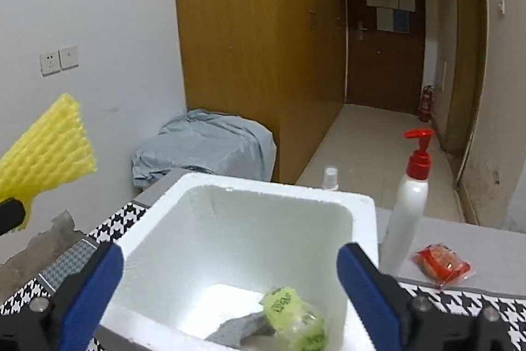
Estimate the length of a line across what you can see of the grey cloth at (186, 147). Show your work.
Actual span: about 68.5 cm
Endpoints: (137, 150), (274, 143)
Span in pixels = sqrt((274 - 137)^2 + (150 - 143)^2) = 137 px
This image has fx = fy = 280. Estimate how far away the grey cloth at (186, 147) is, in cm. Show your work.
Depth = focal length * actual span / span in pixels = 280 * 68.5 / 137 = 140.0 cm
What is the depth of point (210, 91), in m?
1.568
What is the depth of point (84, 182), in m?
1.147
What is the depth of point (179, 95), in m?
1.610
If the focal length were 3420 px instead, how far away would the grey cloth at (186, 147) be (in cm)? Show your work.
Depth = focal length * actual span / span in pixels = 3420 * 68.5 / 137 = 1710.0 cm
